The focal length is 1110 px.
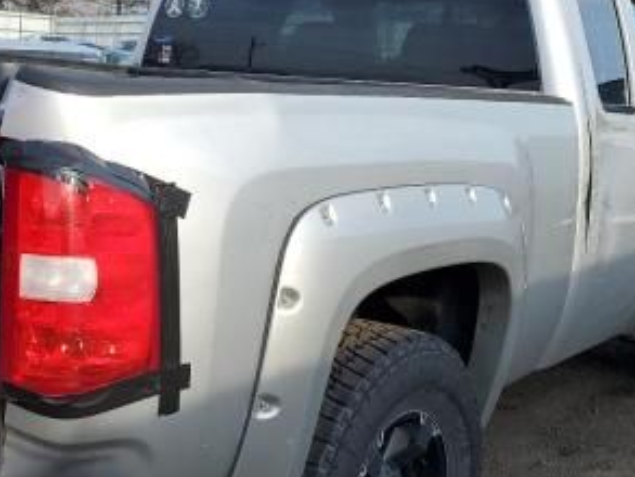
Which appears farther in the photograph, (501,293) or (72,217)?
(501,293)

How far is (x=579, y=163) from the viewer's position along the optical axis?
12.0 ft

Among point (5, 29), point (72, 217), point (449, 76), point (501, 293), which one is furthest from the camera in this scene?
point (5, 29)

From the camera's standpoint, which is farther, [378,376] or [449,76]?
[449,76]

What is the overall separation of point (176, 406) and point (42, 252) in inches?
16.4

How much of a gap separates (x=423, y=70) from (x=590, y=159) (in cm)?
65

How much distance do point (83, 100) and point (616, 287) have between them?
8.91ft

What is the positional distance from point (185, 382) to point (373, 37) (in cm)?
221

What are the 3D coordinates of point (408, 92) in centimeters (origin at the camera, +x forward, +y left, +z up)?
(290, -23, 37)

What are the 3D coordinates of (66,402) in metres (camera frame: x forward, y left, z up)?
(2.00, 0.46, -0.30)

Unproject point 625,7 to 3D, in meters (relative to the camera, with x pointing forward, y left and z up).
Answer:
(4.36, -1.15, 0.86)

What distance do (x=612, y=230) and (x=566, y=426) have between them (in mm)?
1408

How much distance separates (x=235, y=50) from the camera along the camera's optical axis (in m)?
4.38

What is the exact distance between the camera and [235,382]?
7.40 feet

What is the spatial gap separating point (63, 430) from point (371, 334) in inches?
37.7

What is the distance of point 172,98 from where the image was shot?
2.13m

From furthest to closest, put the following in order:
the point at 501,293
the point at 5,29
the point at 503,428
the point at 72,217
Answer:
1. the point at 5,29
2. the point at 503,428
3. the point at 501,293
4. the point at 72,217

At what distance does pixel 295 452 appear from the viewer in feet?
7.88

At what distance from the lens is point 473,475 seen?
309cm

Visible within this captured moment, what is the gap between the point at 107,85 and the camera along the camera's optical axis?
202 centimetres

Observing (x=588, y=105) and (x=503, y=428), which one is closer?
(x=588, y=105)

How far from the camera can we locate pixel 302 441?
2.41 meters

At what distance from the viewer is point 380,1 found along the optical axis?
408 cm
